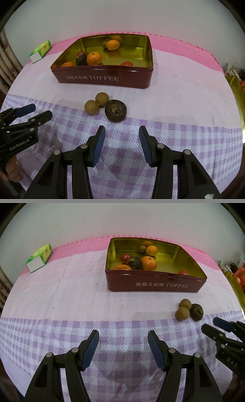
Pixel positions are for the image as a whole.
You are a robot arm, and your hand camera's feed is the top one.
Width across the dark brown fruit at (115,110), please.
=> About 0.035 m.
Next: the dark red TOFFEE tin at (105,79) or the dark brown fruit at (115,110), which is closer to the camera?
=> The dark brown fruit.
